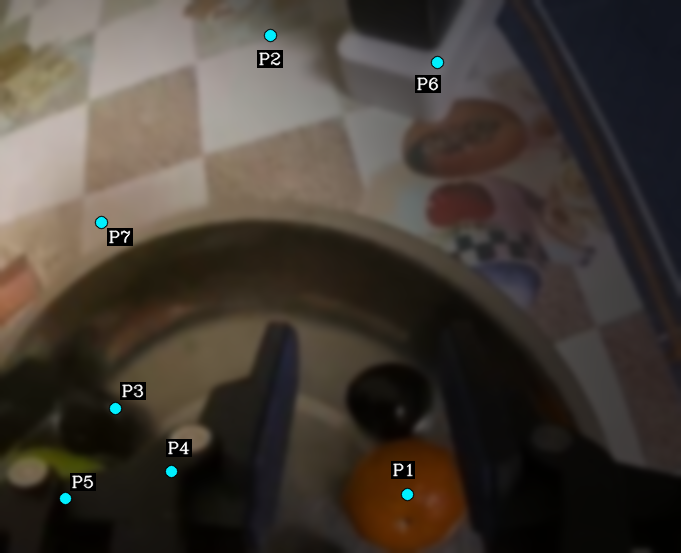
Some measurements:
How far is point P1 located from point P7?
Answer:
It's about 181 millimeters.
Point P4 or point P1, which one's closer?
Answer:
I'd say point P4.
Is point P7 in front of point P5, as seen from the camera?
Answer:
no
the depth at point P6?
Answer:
Close to 198 millimeters.
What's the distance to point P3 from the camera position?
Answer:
Looks like 192 millimeters.
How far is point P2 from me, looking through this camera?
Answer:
Around 257 millimeters.
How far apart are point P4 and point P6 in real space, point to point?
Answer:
It comes to 179 millimeters.
